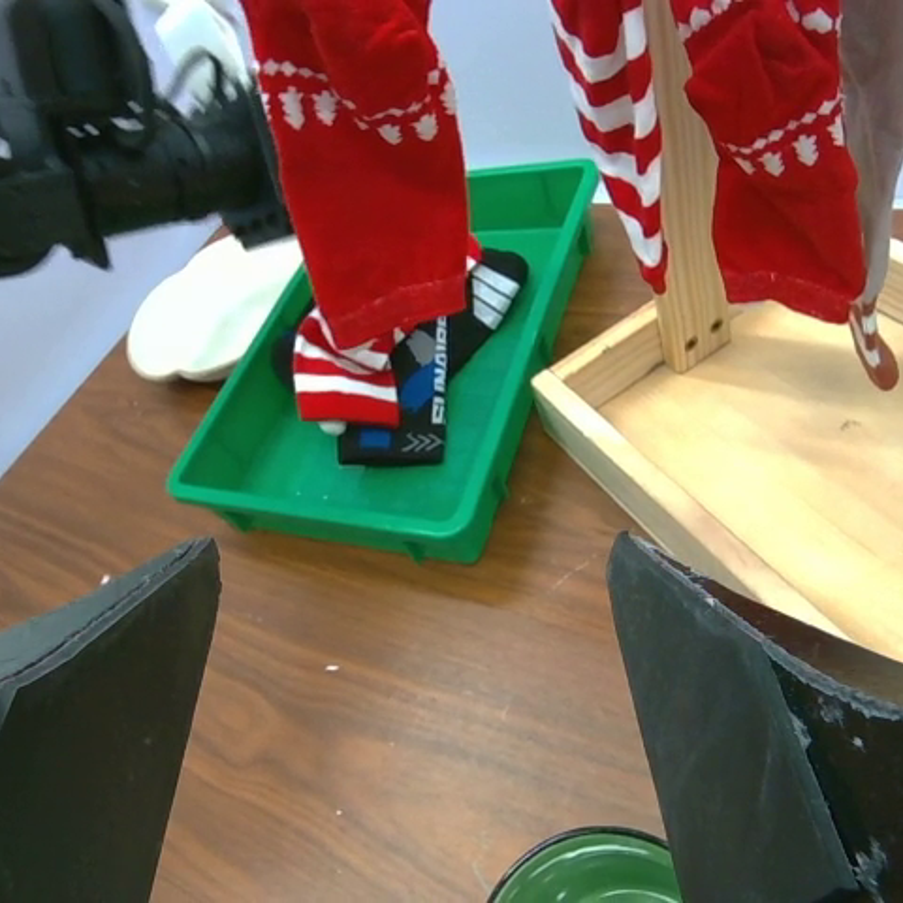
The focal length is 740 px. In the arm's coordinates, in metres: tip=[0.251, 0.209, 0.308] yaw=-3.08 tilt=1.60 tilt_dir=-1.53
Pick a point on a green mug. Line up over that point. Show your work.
Green mug: at (591, 870)
Where the gripper would land: (622, 876)
Offset right in the image ≈ -0.005 m
Offset up in the image ≈ -0.009 m
Image right, in the arm's axes = (cos(yaw), sin(yaw)) = (cos(-3.08), sin(-3.08)) = (-0.998, -0.062)
Image up, in the arm's axes = (-sin(yaw), cos(yaw)) = (0.062, -0.998)
Move = offset right * image right + offset up * image up = -0.005 * (-0.998, -0.062) + (-0.009) * (0.062, -0.998) = (0.004, 0.009) m
Goal = tip + move = (0.251, 0.209) + (0.004, 0.009) = (0.255, 0.218) m
Distance to move = sqrt(0.004^2 + 0.009^2) = 0.010 m
Lined up already (within 0.02 m)? 0.010 < 0.02, so yes
